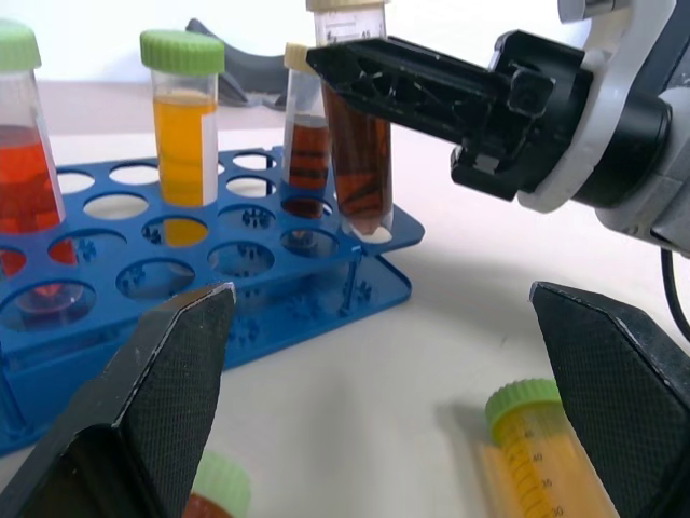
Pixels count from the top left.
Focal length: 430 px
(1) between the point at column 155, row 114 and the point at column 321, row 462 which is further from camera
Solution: the point at column 155, row 114
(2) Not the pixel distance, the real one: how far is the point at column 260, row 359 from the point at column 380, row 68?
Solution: roughly 13.1 cm
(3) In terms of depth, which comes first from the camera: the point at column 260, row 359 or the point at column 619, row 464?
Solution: the point at column 619, row 464
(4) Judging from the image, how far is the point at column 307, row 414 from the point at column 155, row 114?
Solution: roughly 14.3 cm
